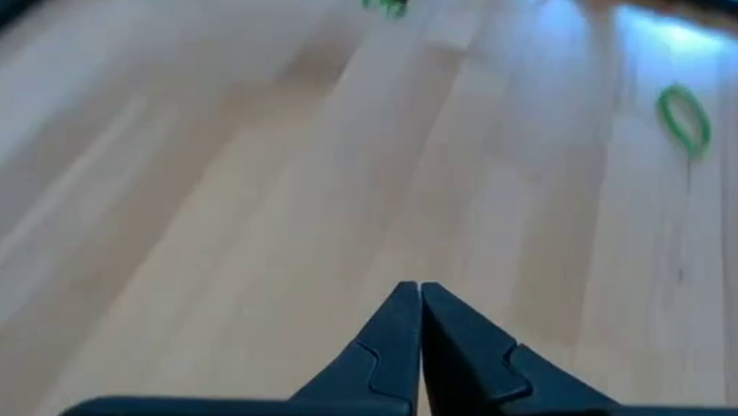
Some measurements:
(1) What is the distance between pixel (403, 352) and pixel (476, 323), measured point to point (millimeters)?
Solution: About 18 millimeters apart.
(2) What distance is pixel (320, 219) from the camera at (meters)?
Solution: Somewhere near 0.332 meters.
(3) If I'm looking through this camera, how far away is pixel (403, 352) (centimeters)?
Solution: 7.0 centimeters or so.
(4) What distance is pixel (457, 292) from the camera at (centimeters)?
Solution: Close to 31.1 centimeters.
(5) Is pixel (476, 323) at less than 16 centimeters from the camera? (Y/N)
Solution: Y.
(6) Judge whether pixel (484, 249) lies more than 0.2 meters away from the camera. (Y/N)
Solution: Y.
